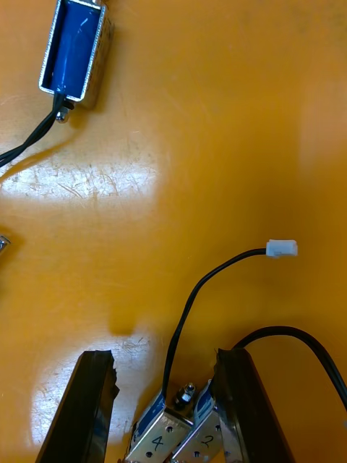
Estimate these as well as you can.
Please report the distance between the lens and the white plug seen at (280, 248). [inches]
Approx. 4.3 in.

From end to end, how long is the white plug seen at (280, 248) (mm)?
Approx. 12 mm.

